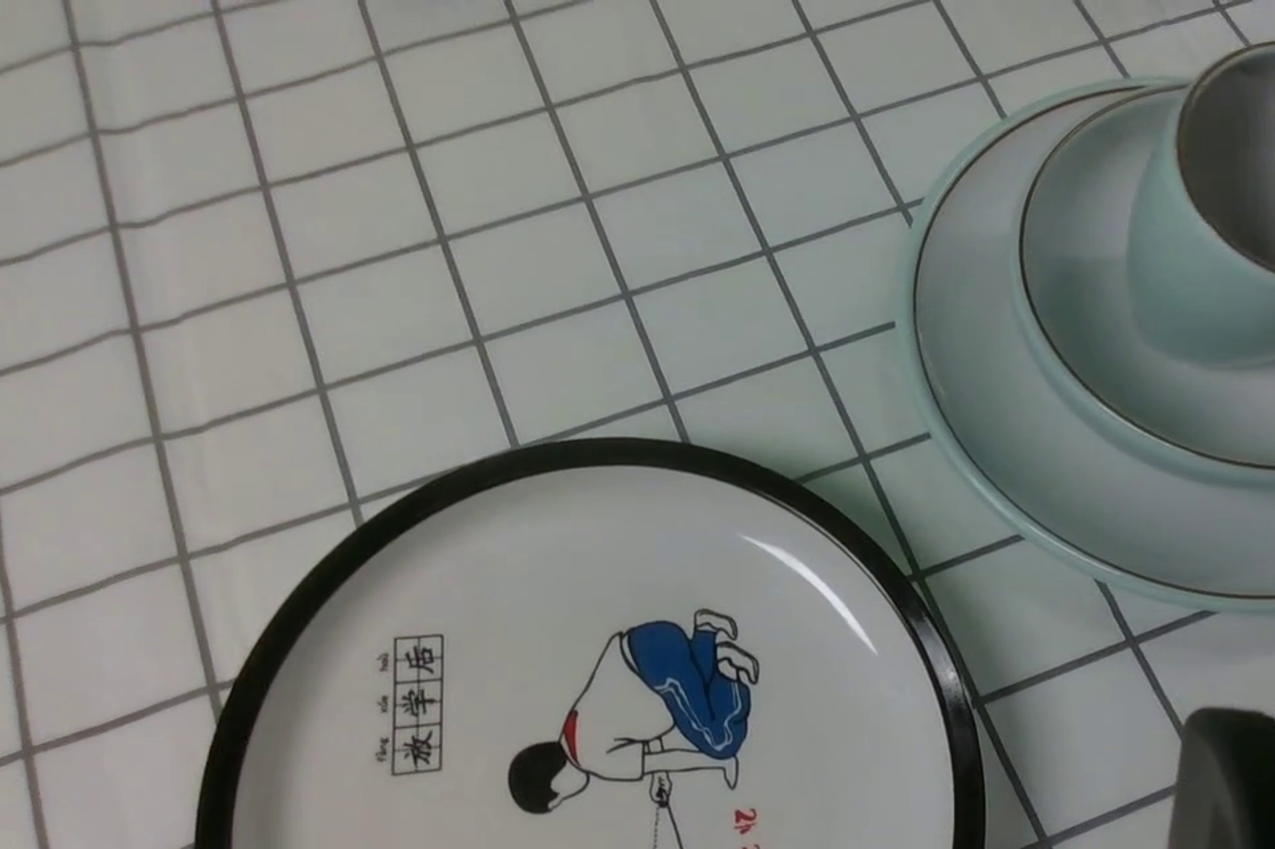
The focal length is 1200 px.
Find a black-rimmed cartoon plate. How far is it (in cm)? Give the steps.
Location: (595, 736)
Edge pixels: (229, 699), (966, 699)
Size in the image = 966 - 229 = 737 px
Real size ≈ 18.4 cm
Depth = focal length × real size / size in the image = 1200 × 18.4 / 737 = 30.0 cm
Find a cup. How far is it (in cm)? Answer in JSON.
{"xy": [1227, 270], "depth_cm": 28.8}
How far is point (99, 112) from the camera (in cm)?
39.5
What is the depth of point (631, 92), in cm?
40.8
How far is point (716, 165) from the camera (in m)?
0.40
